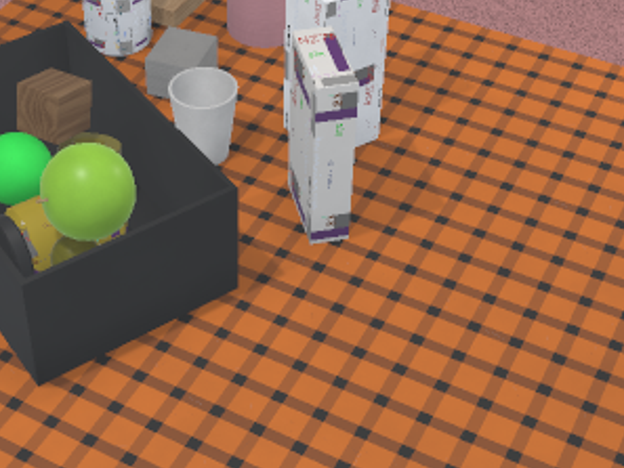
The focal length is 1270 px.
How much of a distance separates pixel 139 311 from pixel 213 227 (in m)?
0.095

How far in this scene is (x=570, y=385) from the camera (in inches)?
42.17

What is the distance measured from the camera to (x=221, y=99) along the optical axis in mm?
1249

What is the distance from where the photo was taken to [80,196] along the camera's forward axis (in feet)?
3.290

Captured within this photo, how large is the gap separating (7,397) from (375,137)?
0.464 metres

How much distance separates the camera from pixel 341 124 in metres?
1.086

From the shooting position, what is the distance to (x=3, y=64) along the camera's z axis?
1.198 m

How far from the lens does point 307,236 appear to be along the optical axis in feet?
3.878

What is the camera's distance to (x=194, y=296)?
1103mm

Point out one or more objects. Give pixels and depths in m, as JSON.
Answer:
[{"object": "block", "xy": [177, 57], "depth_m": 1.306}]

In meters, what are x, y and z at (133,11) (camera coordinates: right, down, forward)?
(-0.192, -0.240, 1.344)

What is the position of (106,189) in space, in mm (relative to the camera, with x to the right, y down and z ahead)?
(-165, -35, 1008)

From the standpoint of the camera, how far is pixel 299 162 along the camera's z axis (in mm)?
1168
